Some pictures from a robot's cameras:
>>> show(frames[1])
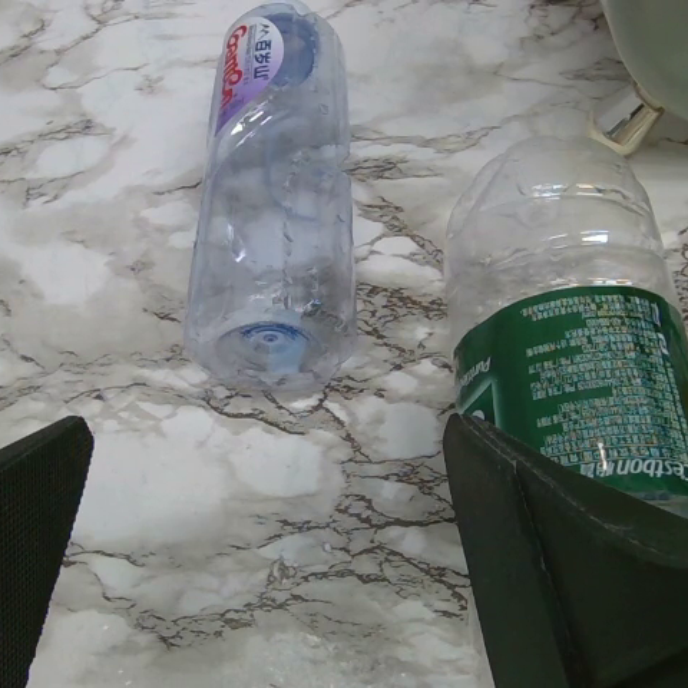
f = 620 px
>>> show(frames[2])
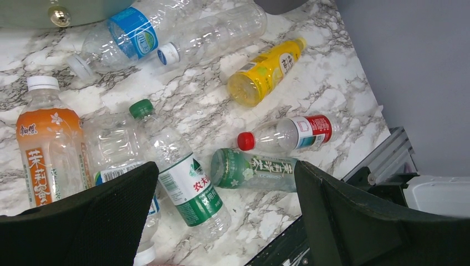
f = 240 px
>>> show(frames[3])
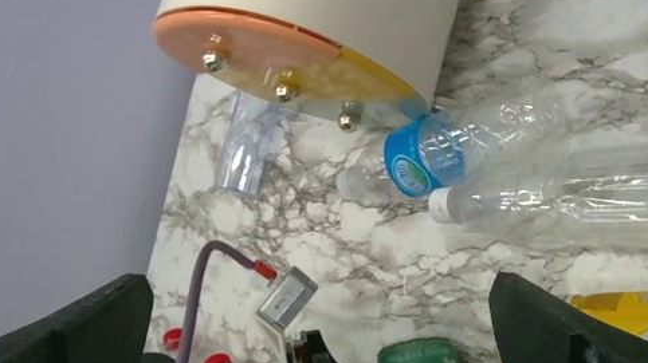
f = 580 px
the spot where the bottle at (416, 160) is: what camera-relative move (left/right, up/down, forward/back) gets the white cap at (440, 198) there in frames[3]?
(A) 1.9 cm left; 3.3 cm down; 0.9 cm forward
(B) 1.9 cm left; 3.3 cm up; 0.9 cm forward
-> (B)
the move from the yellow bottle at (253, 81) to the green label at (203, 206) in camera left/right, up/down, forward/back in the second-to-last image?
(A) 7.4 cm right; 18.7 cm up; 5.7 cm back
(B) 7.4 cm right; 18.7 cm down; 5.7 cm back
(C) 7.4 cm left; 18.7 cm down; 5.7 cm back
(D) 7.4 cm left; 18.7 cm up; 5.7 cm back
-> (C)
